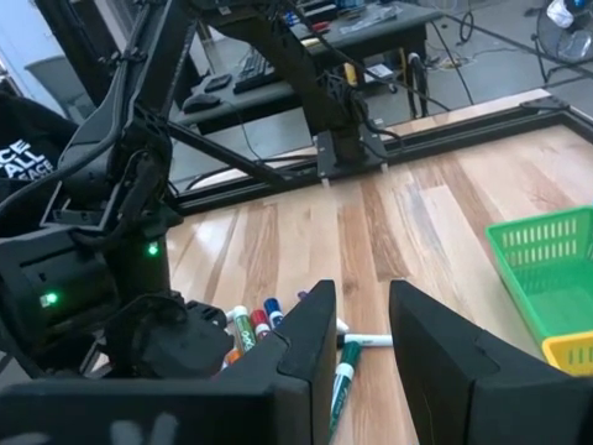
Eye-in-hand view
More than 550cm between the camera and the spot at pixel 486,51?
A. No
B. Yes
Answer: A.
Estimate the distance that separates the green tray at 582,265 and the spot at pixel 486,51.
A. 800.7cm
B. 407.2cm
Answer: B.
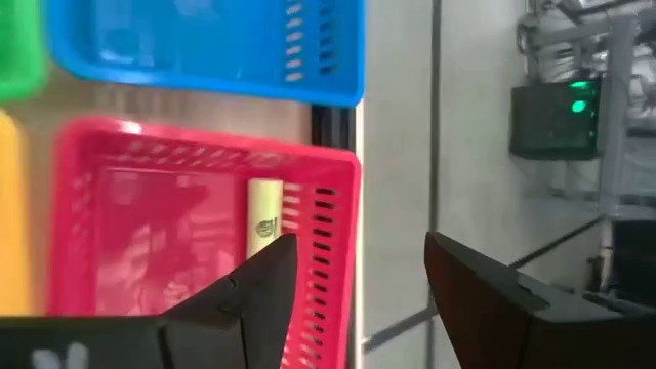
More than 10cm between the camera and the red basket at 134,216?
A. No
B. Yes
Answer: B.
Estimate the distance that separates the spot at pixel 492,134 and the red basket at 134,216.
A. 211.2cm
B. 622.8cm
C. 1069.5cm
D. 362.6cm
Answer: A.
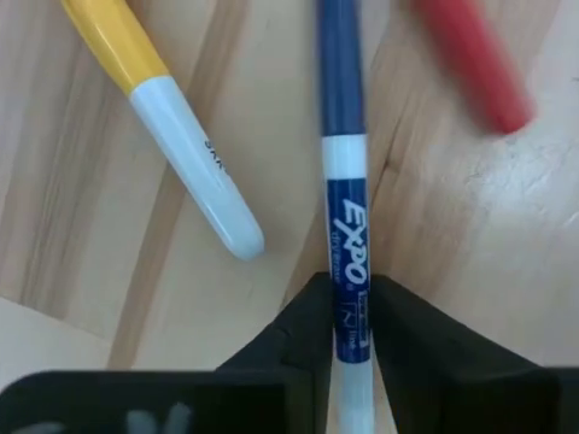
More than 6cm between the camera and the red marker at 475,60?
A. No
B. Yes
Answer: B.
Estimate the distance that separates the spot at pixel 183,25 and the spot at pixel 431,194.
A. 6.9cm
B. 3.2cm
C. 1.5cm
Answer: A.
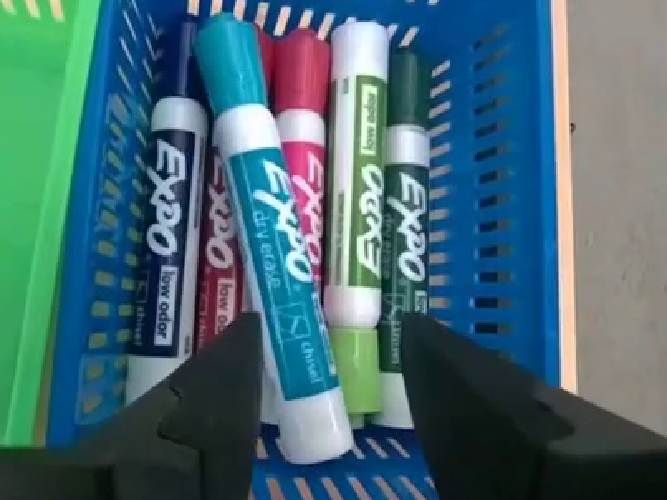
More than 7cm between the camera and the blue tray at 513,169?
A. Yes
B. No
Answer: A.
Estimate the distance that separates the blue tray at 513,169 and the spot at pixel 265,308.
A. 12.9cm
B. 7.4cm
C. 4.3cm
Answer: B.
